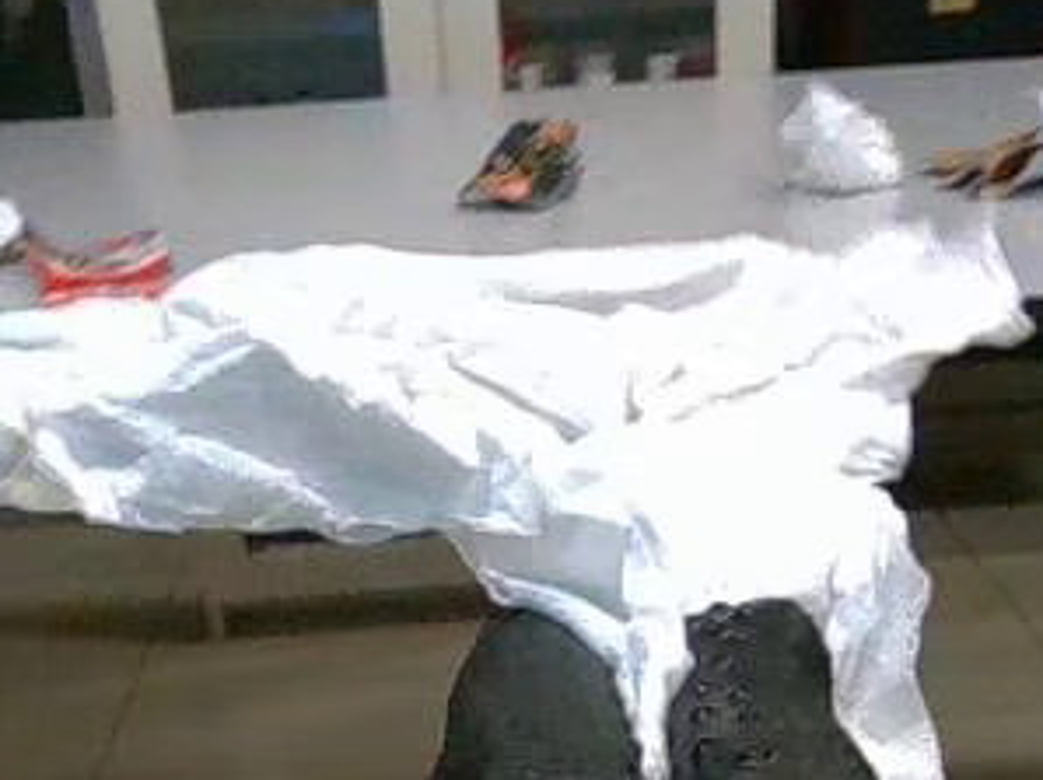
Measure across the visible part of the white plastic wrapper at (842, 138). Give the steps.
True span ≈ 6.0 cm
Endpoints: (782, 138), (894, 138)
Apparent span = 894 - 782 = 112 px
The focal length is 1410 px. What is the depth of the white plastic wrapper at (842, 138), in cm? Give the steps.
Distance = focal length × true span / apparent span = 1410 × 6.0 / 112 = 75.5 cm
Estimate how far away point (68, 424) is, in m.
0.112
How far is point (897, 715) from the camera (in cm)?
11.5
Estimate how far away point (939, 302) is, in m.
0.133
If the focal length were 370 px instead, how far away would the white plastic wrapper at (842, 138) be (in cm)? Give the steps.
Distance = focal length × true span / apparent span = 370 × 6.0 / 112 = 19.8 cm
